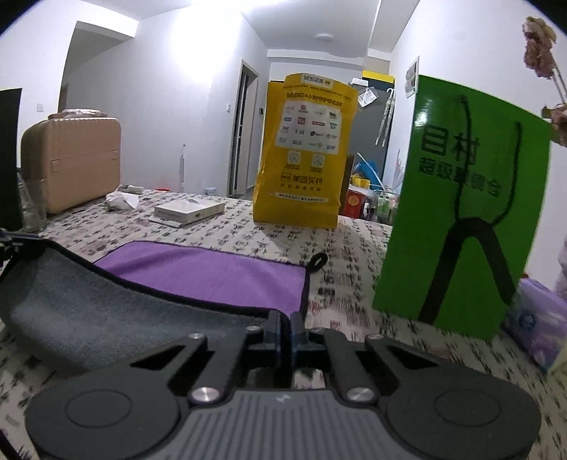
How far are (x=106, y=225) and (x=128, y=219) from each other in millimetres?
53

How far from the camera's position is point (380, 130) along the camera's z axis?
2.614m

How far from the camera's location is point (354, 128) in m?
2.684

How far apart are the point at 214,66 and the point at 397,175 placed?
224.0 centimetres

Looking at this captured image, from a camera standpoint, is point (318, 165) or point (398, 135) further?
point (398, 135)

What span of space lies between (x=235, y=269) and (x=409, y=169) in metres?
0.233

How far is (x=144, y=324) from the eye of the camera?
0.164 metres

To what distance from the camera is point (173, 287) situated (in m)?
0.269

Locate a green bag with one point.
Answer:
(456, 226)

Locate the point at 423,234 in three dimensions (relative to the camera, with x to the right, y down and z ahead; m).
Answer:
(0.143, -0.022, 0.247)

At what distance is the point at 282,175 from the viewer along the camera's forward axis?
1.573ft

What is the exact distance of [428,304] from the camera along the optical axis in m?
0.261

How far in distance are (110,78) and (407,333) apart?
403.0 cm

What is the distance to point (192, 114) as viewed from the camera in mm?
2450

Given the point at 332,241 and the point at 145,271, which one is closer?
the point at 145,271

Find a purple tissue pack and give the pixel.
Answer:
[538,329]

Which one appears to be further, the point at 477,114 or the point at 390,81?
the point at 390,81

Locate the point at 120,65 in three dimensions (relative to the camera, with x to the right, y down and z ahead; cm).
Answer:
(-215.5, -248.9, 224.3)

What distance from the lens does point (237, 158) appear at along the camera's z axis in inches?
148.55
